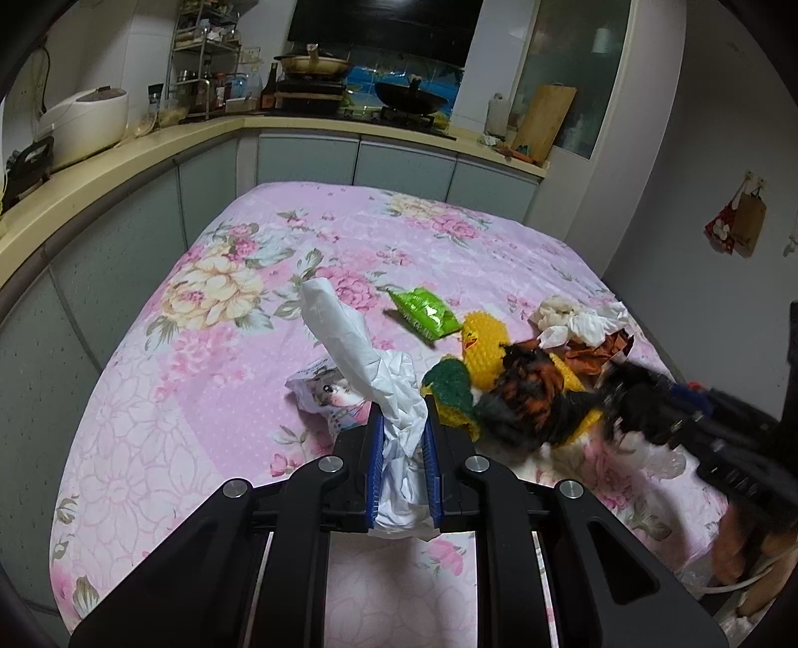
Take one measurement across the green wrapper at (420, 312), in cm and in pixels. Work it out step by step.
True size ~ 3.4 cm
Edge pixels: (410, 323), (438, 297)
Apparent size = sqrt((438 - 410)**2 + (323 - 297)**2) = 38 px
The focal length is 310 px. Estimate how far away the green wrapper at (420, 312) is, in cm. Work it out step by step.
Depth = focal length * true size / apparent size = 310 * 3.4 / 38 = 27.7 cm
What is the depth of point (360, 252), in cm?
35.0
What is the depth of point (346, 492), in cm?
6.7
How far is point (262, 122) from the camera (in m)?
0.805
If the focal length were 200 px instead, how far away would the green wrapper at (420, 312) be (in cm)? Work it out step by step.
Depth = focal length * true size / apparent size = 200 * 3.4 / 38 = 17.9 cm
